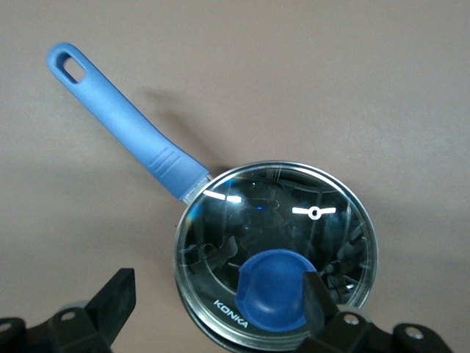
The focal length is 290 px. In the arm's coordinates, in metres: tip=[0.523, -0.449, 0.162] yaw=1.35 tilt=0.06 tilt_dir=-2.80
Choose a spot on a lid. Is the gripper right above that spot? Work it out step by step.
Lid: pixel (268, 222)
Going straight down, the gripper lands at: (228, 249)
Error right in the image ≈ 0.034 m
Error up in the image ≈ 0.024 m
Image right, in the arm's axes = (cos(yaw), sin(yaw)) = (cos(1.35), sin(1.35)) = (0.219, 0.976)
Image up, in the arm's axes = (-sin(yaw), cos(yaw)) = (-0.976, 0.219)
Move = error right × image right + error up × image up = 0.034 × (0.219, 0.976) + 0.024 × (-0.976, 0.219) = (-0.016, 0.038) m
Goal = tip + move = (0.523, -0.449) + (-0.016, 0.038) = (0.507, -0.411) m
Length of the move = √((-0.016)² + 0.038²) = 0.041 m
Lined up (within 0.02 m)? 0.041 ≥ 0.02, so no
